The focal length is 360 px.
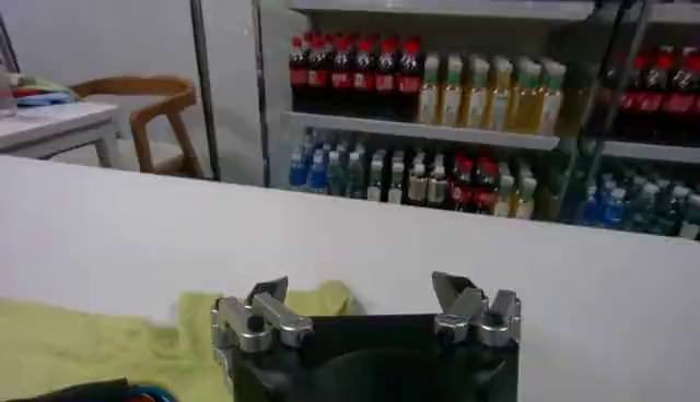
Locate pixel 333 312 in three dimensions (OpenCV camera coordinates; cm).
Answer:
(-1.8, 9.0, 31.0)

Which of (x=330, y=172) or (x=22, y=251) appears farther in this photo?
(x=330, y=172)

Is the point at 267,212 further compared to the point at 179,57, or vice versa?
the point at 179,57

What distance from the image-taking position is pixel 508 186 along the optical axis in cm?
116.8

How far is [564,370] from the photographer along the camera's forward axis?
265 millimetres

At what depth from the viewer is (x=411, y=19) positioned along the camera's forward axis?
1345 mm

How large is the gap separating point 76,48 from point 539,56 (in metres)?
2.331

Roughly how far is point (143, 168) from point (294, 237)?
1120mm

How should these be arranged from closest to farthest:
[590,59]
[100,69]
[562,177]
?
[590,59]
[562,177]
[100,69]

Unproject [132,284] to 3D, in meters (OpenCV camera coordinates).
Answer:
(-0.206, 0.071, 0.334)

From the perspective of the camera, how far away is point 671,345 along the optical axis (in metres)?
0.290

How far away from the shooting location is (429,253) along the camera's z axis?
1.294ft

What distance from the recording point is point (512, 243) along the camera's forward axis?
1.382 ft

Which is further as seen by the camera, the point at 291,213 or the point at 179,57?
the point at 179,57

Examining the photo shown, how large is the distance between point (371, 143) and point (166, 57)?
1.256 metres

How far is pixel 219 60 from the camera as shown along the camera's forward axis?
1.806 meters

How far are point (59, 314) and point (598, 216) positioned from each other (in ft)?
4.431

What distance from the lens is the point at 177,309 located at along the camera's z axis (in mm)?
307

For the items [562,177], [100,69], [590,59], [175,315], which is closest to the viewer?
[175,315]

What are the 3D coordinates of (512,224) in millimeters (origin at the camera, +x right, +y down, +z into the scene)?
(201, 21, 459)

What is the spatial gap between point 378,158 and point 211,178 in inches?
47.87

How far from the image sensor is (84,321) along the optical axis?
0.953 ft

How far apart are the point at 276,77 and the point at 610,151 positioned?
1427mm
